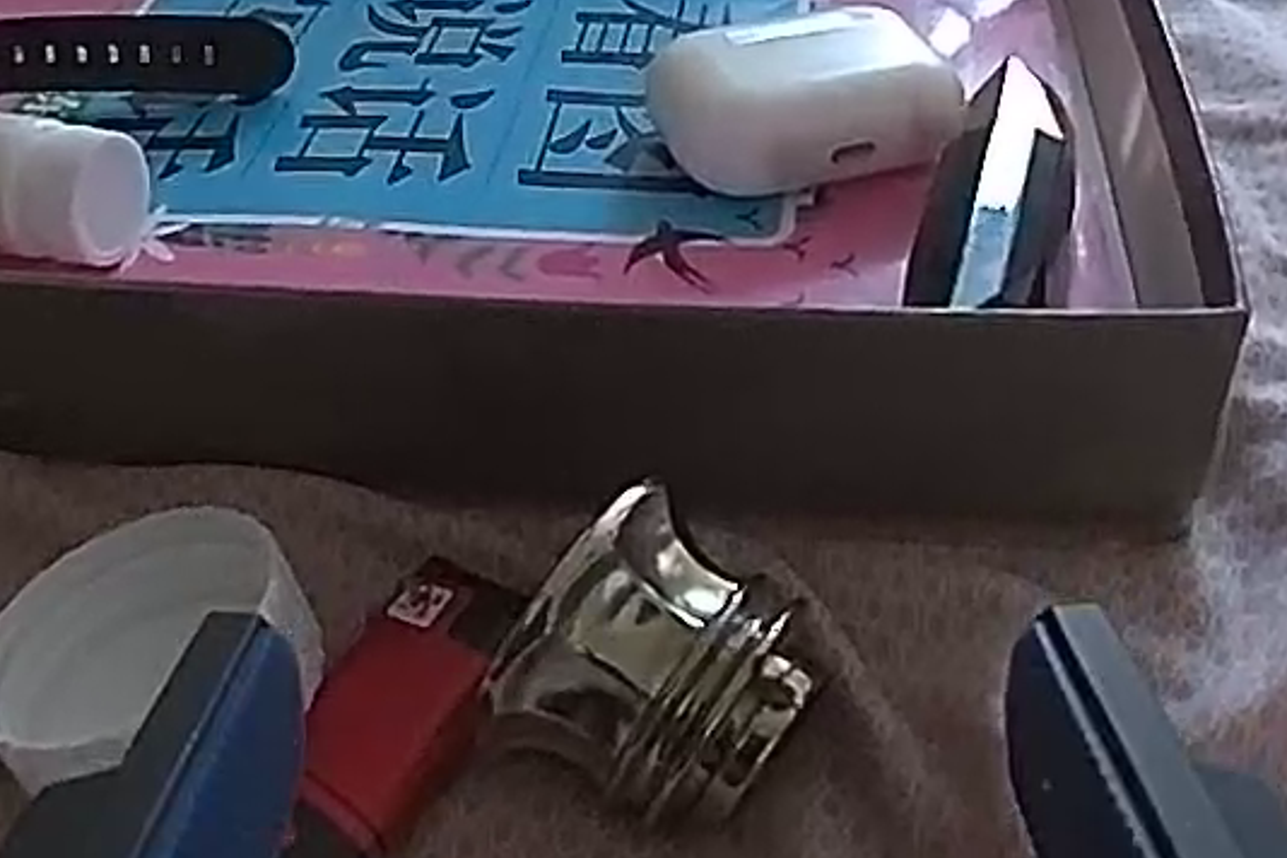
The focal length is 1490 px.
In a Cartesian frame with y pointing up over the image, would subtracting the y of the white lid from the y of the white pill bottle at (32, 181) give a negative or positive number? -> Positive
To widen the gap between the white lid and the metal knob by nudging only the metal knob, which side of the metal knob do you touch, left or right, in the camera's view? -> Left
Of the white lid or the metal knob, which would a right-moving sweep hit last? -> The metal knob
